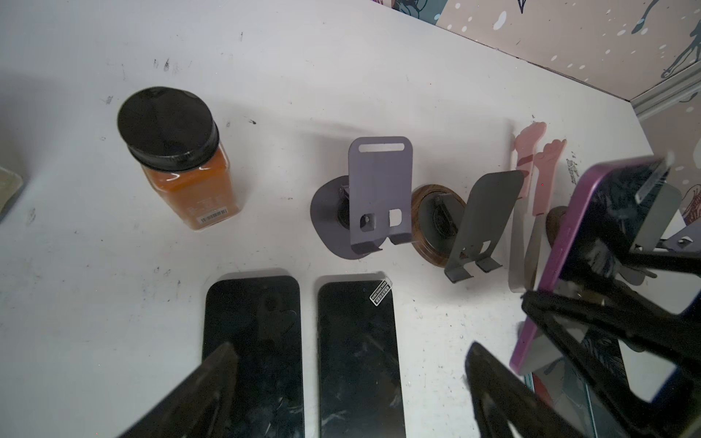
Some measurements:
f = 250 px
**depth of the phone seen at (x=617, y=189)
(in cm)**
12.8 centimeters

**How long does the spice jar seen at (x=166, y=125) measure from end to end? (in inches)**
4.0 inches

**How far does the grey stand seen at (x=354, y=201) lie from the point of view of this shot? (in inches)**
7.5 inches

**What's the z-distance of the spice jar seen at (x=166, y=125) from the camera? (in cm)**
12.5 centimeters

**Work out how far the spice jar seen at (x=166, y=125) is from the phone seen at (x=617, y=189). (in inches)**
9.2 inches

